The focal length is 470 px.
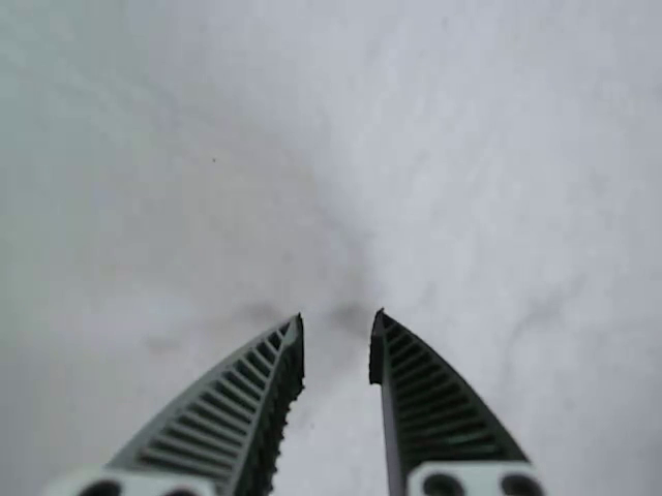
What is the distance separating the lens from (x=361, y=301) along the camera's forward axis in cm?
13.1

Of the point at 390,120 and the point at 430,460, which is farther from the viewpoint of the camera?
the point at 390,120

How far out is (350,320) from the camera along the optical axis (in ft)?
0.43

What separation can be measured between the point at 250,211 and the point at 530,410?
0.322 feet

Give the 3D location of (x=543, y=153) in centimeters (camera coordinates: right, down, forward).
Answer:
(5.7, -2.6, 12.5)

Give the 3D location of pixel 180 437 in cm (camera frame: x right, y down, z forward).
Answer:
(-2.7, 3.4, 8.5)

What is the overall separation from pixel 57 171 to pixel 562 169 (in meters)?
0.14

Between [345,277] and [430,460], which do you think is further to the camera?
[345,277]

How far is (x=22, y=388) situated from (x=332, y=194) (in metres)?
0.10

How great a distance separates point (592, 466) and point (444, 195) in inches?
3.63

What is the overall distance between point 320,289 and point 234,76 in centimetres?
6.1

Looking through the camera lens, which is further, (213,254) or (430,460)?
(213,254)

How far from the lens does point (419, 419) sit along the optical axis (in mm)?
86

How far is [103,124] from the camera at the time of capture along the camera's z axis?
123 millimetres

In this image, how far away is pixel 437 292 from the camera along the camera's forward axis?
0.428 feet

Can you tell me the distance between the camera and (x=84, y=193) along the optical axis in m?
0.13

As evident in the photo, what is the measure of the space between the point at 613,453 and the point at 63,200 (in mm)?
172

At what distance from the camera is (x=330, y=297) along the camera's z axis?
130 millimetres

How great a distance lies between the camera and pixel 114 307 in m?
0.13

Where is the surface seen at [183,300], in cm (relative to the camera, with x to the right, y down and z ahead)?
(-4.1, 1.4, 13.0)

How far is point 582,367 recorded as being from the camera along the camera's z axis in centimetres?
13.4
